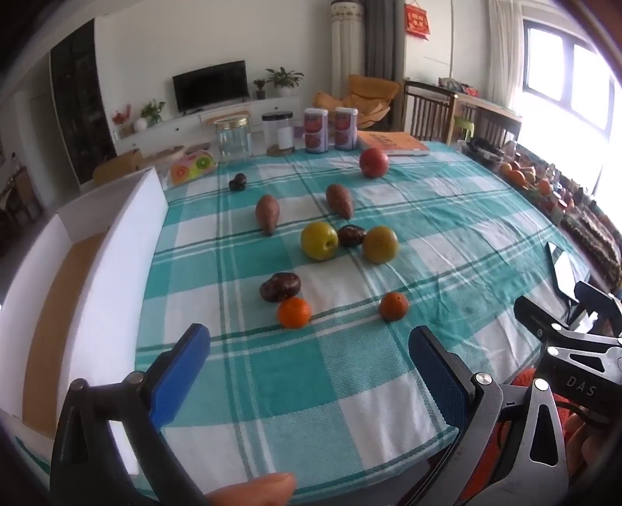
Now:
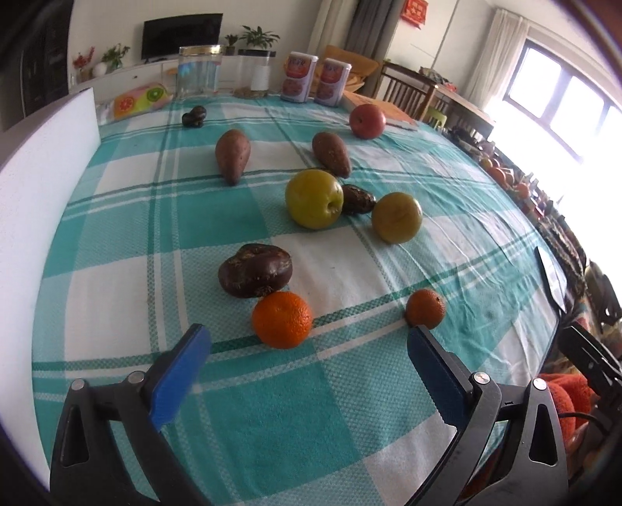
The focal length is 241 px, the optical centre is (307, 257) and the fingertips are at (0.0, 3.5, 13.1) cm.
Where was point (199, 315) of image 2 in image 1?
[250, 314]
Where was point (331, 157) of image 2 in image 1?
[337, 205]
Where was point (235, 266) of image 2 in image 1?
[268, 285]
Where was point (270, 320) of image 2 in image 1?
[286, 313]
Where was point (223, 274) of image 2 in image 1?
[262, 290]
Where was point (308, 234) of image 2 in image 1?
[318, 264]
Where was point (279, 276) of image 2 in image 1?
[291, 289]
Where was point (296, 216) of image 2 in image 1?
[308, 253]
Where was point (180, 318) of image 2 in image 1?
[239, 317]
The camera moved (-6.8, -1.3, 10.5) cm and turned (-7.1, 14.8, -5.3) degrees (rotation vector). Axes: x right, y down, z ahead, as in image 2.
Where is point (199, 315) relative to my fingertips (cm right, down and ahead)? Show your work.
Same point in image 1: (250, 314)
Lens distortion: small
Without the rotation = (250, 314) rotated by (7.1, -14.8, 5.3) degrees = (176, 278)
Parallax in y = 278 − 315 = -37 px
Pixels from centre = 278 − 257 = 21 px
Depth = (focal length × move down − pixels from centre × move ahead) ÷ parallax = (241 × (-1.3) − 21 × 10.5) ÷ (-37) = (-313.3 − 220.5) ÷ (-37) = -533.8 ÷ (-37) = 14.4 cm
Right of the camera ≈ -7.1 cm
Down from the camera ≈ 3.8 cm
From the fingertips = (right, down, depth) − fingertips = (-7.1, 3.8, 14.4) − (0.0, 3.5, 13.1) = (-7.1, 0.3, 1.3) cm
If I closed now, would that point be between the fingertips? no
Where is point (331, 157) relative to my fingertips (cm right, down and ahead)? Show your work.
Same point in image 1: (337, 205)
Lens distortion: small
Without the rotation = (337, 205) rotated by (7.1, -14.8, 5.3) degrees = (281, 173)
Parallax in x = 281 − 331 = -50 px
Pixels from centre = 281 − 307 = -26 px
Depth = (focal length × move right − pixels from centre × move ahead) ÷ parallax = (241 × (-6.8) − (-26) × 10.5) ÷ (-50) = (-1638.8 − (-273)) ÷ (-50) = -1365.8 ÷ (-50) = 27.3 cm
Right of the camera ≈ 2.9 cm
Down from the camera ≈ -12.2 cm
From the fingertips = (right, down, depth) − fingertips = (2.9, -12.2, 27.3) − (0.0, 3.5, 13.1) = (2.9, -15.7, 14.2) cm
If I closed now, would that point be between the fingertips? no
